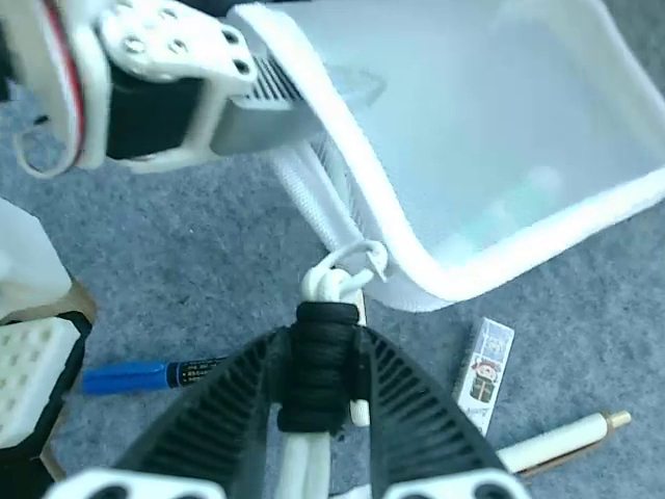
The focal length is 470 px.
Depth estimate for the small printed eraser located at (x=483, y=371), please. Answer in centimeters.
21.3 centimeters.
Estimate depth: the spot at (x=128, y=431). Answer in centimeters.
21.3 centimeters.
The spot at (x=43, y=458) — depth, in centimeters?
21.2 centimeters.
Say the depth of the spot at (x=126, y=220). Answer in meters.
0.238 meters.
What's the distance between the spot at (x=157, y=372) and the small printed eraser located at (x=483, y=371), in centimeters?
14.5 centimeters.
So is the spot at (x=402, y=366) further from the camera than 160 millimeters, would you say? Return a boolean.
False
